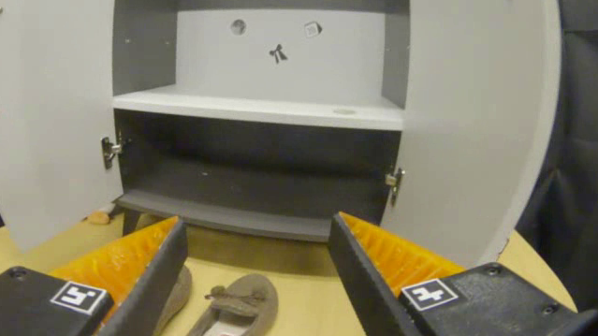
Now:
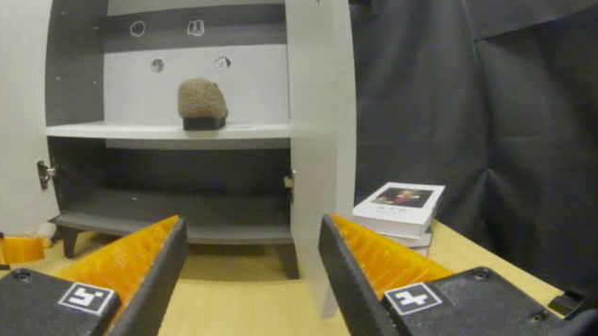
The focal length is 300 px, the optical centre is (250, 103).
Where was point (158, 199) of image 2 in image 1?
[233, 178]
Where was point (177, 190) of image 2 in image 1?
[256, 168]
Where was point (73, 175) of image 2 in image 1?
[140, 146]
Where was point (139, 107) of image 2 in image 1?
[217, 72]
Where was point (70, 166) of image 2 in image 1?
[137, 138]
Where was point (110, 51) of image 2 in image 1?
[186, 8]
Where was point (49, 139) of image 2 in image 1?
[115, 113]
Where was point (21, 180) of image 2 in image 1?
[82, 158]
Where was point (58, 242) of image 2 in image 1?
[116, 219]
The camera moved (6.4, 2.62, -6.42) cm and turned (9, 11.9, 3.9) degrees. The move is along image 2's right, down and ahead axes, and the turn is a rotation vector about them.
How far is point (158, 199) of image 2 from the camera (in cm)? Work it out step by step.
Same point in image 1: (233, 178)
Lens distortion: too large to triangulate
Depth ≈ 60.1 cm
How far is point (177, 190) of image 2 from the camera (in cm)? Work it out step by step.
Same point in image 1: (256, 168)
Lens distortion: too large to triangulate
Depth ≈ 67.3 cm
